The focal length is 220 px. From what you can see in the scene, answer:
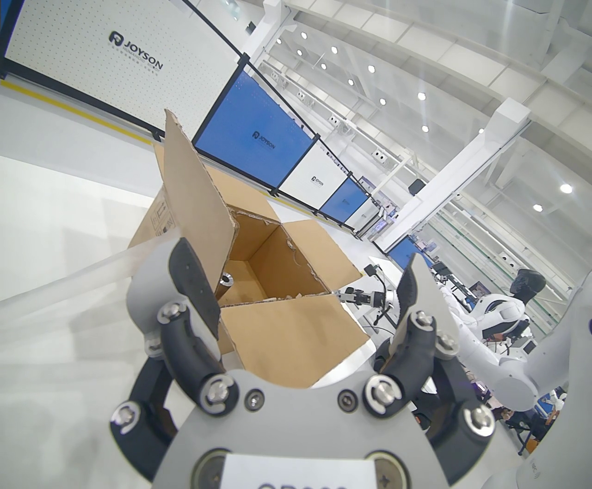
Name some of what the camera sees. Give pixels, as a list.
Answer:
- ring (226, 278)

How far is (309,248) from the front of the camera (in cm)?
57.2

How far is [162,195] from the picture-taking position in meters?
0.343

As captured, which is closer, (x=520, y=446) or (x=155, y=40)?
(x=155, y=40)

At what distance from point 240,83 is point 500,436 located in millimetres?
5821

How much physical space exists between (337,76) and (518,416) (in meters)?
9.168

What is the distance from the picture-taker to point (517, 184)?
5.798 metres

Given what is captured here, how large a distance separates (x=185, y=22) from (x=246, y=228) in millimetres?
2183

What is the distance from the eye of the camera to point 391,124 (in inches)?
259.77

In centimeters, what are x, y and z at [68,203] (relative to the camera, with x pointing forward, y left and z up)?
(37.6, 42.5, 7.5)

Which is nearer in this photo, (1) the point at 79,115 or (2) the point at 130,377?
(2) the point at 130,377

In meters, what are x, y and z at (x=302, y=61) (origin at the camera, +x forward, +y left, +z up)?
(6.900, -0.029, 5.923)

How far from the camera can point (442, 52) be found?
5308mm

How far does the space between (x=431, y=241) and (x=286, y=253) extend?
7.270 meters

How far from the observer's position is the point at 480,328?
1.538m

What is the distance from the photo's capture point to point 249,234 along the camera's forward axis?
0.562 meters

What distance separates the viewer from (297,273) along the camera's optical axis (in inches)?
21.54

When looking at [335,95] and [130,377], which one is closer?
[130,377]
